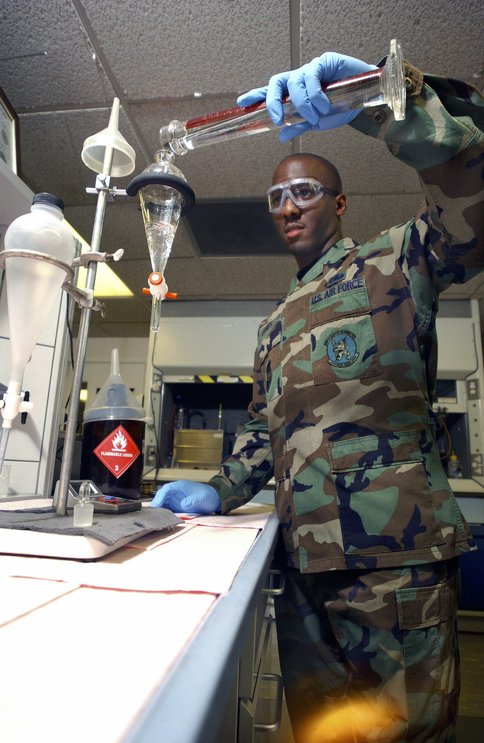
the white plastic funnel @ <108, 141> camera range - 76.1 centimeters
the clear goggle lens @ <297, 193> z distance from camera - 122.8 centimeters
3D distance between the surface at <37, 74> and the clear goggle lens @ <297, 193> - 103.1 centimeters
